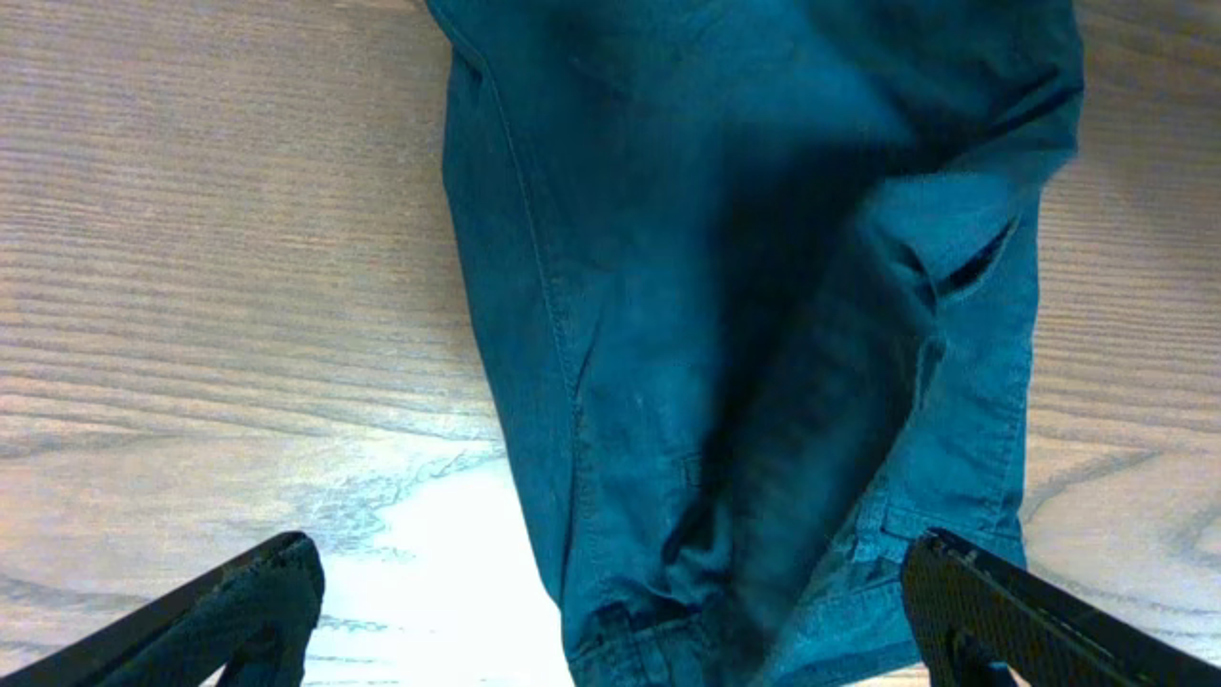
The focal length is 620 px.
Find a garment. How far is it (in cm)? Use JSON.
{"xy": [748, 172], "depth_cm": 28.1}
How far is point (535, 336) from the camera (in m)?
0.26
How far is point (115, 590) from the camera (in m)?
0.24
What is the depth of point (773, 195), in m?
0.28
